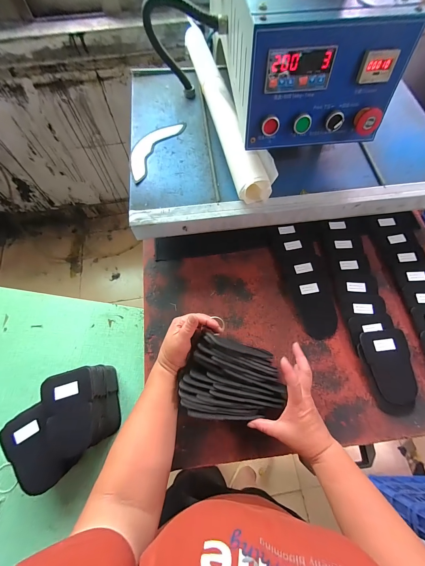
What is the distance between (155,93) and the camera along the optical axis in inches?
24.74

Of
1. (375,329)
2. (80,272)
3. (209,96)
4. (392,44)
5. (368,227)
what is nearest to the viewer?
(392,44)

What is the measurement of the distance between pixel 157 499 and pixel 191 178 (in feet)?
1.796

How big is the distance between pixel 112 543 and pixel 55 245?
1.664 m

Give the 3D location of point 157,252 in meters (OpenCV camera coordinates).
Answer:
(-0.133, -0.075, 0.597)

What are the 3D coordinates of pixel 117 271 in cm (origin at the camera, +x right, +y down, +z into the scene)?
(-57.0, -6.8, 147.3)

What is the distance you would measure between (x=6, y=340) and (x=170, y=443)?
0.496 meters

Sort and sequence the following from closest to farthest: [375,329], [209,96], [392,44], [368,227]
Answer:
[392,44] → [375,329] → [209,96] → [368,227]

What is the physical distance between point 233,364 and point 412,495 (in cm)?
105.8

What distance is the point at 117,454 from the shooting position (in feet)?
1.138

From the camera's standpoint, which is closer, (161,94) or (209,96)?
(209,96)

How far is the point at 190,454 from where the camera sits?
43.3cm

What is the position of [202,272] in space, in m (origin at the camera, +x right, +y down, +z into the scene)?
(-0.024, -0.025, 0.572)

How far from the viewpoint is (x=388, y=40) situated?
0.336 metres

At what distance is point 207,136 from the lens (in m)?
0.560

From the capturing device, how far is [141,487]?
32.0 cm

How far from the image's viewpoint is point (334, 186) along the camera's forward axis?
1.660 feet

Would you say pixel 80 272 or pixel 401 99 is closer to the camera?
pixel 401 99

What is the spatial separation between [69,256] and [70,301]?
1.054 m

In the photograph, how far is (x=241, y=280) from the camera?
566mm

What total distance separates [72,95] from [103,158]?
11.72 inches

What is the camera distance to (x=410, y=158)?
1.733 feet

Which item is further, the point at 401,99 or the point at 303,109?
the point at 401,99
